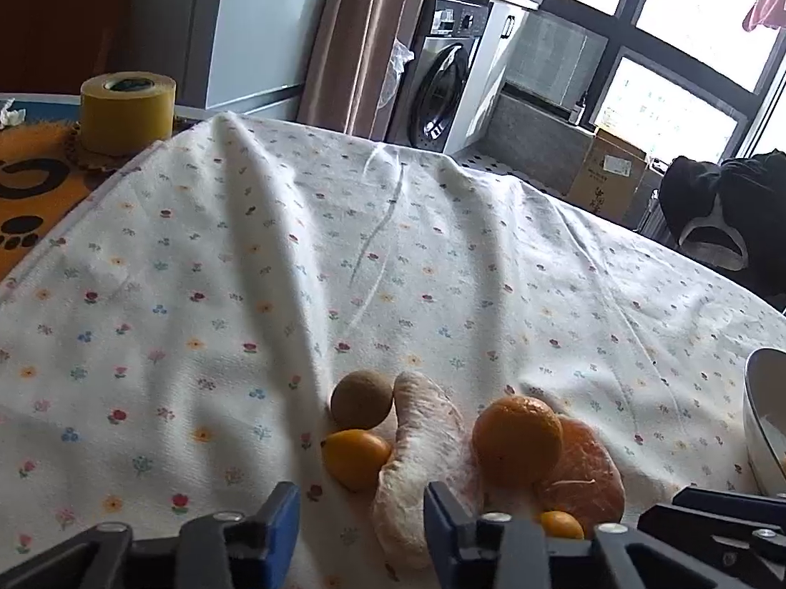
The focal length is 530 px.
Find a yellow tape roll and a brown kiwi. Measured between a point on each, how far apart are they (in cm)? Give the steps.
Yellow tape roll: pixel (125, 108), depth ≈ 33.8 cm
Brown kiwi: pixel (360, 402), depth ≈ 21.5 cm
Difference in the image plane ≈ 27.5 cm
Depth difference = 33.8 - 21.5 = 12.3 cm
Total distance = √(difference in the image plane² + depth difference²) = √(27.5² + 12.3²) = 30.1 cm
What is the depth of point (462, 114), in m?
2.075
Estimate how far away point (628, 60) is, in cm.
212.6
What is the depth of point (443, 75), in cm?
162.0
